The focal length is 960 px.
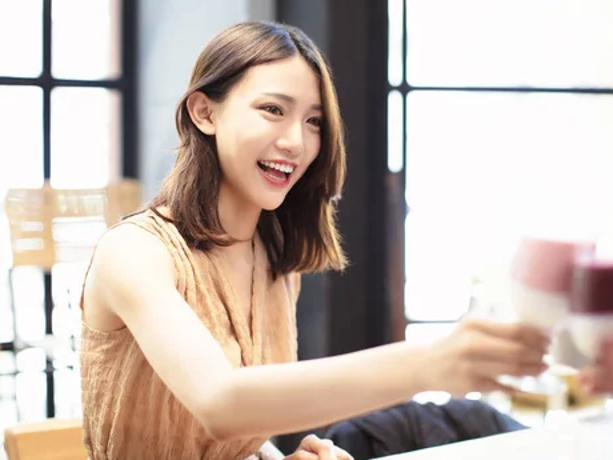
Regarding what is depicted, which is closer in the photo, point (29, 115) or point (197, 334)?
point (197, 334)

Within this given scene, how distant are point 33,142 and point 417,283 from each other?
219cm

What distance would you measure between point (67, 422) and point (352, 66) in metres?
2.35

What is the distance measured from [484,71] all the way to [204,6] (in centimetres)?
130

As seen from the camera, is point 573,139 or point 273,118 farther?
point 573,139

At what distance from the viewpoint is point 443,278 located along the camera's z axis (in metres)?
4.35

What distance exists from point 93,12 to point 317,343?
2.39m

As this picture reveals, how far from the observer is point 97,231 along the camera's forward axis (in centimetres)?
464

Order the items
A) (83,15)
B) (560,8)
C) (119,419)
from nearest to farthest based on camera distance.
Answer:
(119,419)
(560,8)
(83,15)

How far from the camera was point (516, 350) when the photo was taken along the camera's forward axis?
1.05 m

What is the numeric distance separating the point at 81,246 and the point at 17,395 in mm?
860

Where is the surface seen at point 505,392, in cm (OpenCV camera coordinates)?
(23, 18, 110)

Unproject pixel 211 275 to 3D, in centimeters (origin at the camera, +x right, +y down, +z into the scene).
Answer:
(-18, 8, 178)

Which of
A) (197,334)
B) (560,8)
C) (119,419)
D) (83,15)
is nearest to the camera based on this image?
(197,334)

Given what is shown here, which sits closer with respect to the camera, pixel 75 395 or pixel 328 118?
pixel 328 118

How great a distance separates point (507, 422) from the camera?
2827mm

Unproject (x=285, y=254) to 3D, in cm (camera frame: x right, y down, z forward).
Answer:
(-4, 5, 200)

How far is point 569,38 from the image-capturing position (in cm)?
435

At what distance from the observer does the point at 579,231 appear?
3.37 feet

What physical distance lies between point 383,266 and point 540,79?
3.75ft

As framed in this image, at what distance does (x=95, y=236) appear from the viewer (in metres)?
4.63

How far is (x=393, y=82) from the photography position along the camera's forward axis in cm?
410

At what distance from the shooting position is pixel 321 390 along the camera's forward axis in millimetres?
1209
